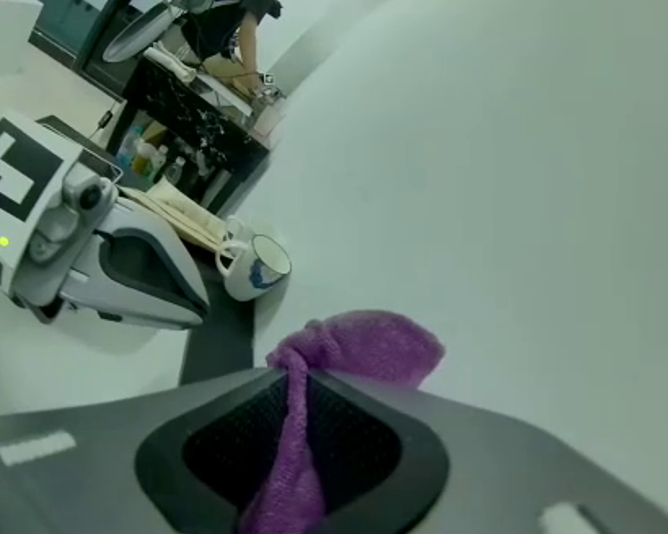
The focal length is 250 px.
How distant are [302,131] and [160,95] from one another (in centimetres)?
45.4

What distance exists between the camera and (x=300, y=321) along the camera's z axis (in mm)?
314

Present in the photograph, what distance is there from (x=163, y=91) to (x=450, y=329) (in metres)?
0.869

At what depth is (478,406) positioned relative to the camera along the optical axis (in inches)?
5.98

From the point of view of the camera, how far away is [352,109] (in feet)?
1.703

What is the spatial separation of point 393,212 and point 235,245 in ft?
0.719

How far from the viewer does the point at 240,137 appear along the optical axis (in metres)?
0.670

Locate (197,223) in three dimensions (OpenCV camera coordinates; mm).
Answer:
(-222, -69, 361)

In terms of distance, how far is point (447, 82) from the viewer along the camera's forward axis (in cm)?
32.9

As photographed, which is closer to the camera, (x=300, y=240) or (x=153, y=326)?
(x=153, y=326)

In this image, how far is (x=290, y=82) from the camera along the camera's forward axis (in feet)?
3.984

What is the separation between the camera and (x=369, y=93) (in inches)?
19.83

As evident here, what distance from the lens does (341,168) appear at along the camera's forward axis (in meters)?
0.425

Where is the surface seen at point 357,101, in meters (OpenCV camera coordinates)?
(0.067, -0.399, 0.523)

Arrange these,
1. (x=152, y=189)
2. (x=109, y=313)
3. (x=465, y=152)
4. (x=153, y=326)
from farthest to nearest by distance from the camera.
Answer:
(x=152, y=189)
(x=465, y=152)
(x=153, y=326)
(x=109, y=313)

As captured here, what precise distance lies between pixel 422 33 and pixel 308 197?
22.38 inches

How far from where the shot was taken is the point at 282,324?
333 mm

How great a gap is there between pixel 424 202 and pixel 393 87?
0.353 meters

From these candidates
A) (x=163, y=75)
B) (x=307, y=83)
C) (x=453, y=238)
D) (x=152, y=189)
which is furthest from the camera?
(x=307, y=83)

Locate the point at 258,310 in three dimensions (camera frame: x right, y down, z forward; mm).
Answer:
(-121, 72, 384)

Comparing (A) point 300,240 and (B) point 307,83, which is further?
(B) point 307,83

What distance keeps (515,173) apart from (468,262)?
103 mm

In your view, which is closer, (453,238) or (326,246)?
(453,238)
